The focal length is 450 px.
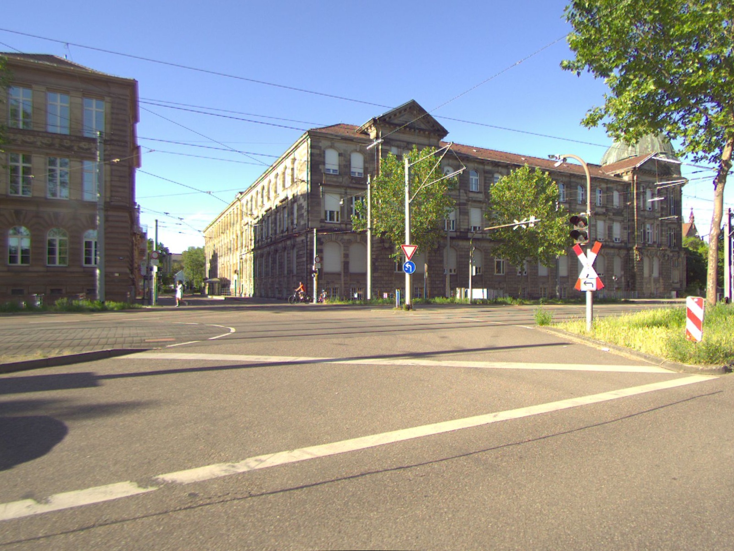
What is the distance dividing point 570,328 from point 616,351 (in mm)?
2523

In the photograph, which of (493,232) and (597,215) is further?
(597,215)

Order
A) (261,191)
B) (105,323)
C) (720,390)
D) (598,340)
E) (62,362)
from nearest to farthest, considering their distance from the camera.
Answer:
(720,390)
(62,362)
(598,340)
(105,323)
(261,191)

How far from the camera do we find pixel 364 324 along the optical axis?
13.6 m

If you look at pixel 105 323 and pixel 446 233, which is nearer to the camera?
pixel 105 323

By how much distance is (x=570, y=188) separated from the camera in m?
57.8

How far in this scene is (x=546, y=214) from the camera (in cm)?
4233

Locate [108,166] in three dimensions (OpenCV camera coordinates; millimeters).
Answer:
(-19431, -7886, 34232)

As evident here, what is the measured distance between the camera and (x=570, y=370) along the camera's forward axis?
730 centimetres

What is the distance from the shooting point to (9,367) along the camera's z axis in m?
7.02

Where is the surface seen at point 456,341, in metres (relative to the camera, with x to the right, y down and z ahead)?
(2.04, 1.44, 10.25)

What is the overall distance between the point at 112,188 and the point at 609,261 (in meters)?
58.6

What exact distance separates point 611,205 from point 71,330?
2580 inches

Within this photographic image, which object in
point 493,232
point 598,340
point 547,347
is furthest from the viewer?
point 493,232

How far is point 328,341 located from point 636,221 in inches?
2572

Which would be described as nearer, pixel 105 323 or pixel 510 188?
pixel 105 323

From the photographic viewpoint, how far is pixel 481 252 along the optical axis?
51250 millimetres

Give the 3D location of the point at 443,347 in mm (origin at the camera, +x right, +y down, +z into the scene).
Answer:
(1603, 1433, 9387)

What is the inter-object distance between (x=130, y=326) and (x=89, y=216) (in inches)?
983

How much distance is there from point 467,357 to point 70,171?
3527 centimetres

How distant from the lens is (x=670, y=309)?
43.8 feet

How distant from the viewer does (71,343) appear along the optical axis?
9274mm

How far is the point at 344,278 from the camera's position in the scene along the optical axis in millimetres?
43515
